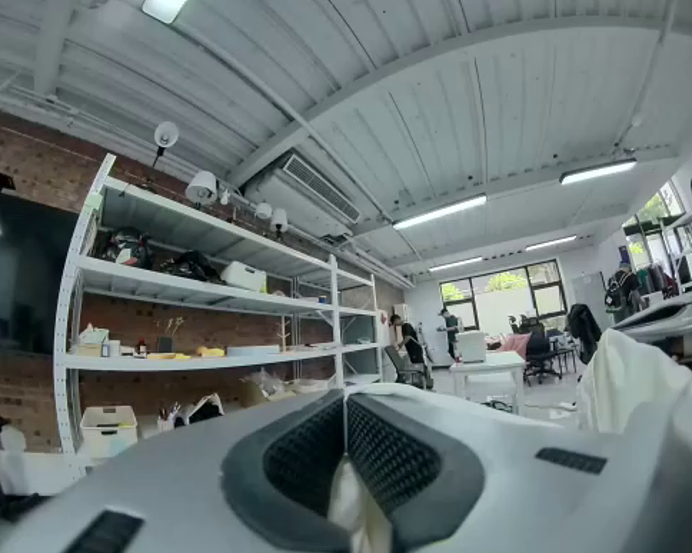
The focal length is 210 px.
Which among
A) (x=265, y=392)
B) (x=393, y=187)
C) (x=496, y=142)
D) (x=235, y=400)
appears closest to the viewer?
(x=265, y=392)

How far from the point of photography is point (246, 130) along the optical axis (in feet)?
5.218

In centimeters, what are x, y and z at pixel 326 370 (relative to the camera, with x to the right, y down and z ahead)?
(-25.8, 127.4, 273.9)

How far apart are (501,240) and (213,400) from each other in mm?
4847

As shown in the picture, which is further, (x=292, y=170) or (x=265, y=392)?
(x=292, y=170)

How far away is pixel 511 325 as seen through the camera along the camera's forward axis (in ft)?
12.010

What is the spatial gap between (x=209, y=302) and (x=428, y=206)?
9.218 ft

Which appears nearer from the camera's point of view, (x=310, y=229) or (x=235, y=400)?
(x=235, y=400)

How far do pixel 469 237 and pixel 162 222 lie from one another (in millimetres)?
4684

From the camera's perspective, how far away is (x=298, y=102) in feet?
4.652

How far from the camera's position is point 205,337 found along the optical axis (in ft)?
4.990

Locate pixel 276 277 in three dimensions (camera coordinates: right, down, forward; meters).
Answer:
(-0.769, 0.013, 2.319)

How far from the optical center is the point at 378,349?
277.0cm

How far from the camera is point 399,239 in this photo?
4006mm

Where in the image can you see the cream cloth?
(363, 522)

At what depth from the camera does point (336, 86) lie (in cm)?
132.3

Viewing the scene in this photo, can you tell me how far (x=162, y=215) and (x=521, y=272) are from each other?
6.972 metres

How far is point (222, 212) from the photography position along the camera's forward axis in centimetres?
193.0
